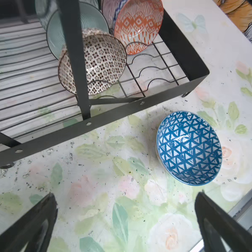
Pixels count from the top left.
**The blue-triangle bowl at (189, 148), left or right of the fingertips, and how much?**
right 0.128 m

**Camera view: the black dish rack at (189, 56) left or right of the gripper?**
right

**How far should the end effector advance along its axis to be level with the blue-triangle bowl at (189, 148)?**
~0.165 m

